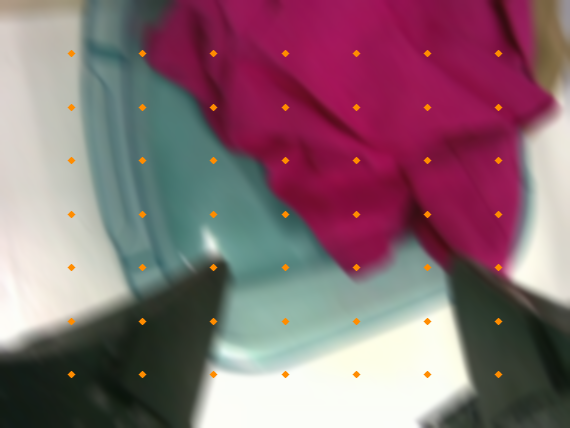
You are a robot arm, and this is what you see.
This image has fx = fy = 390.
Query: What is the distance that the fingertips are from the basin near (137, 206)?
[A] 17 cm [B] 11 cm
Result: B
